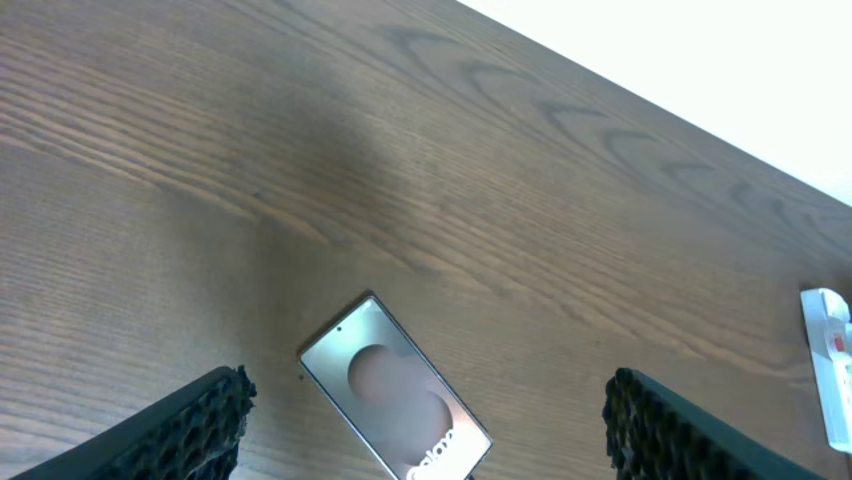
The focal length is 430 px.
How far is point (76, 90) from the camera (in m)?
0.331
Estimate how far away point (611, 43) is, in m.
0.547
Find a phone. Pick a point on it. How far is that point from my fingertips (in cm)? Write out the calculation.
Where the fingertips would meet: pixel (425, 393), depth ≈ 9.5 cm
Phone: pixel (392, 395), depth ≈ 34.9 cm
Forward = object depth − fingertip depth = 34.9 − 9.5 = 25.4 cm
Right of the fingertips ≈ -3.0 cm
Down from the fingertips ≈ 9.1 cm
Straight-line distance = √(forward² + right² + down²) = √(25.4² + (-3.0)² + 9.1²) = 27.1 cm
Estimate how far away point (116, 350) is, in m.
0.290
